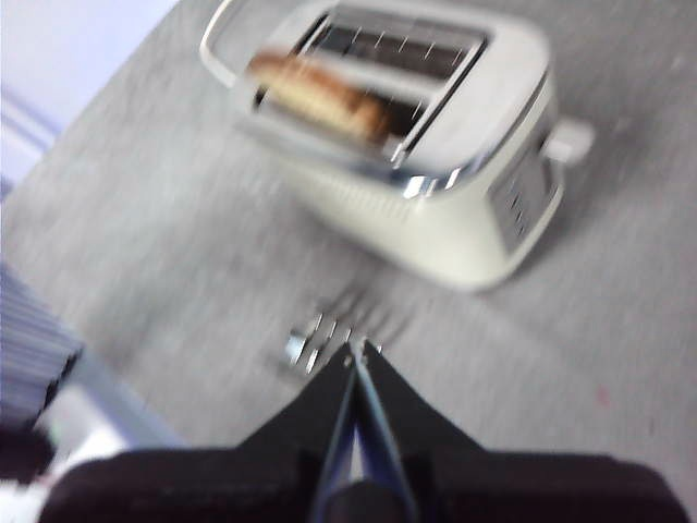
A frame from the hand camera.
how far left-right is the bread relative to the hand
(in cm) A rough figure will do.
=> 4 cm to the left, more or less.
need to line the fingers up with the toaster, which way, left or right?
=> Easy: right.
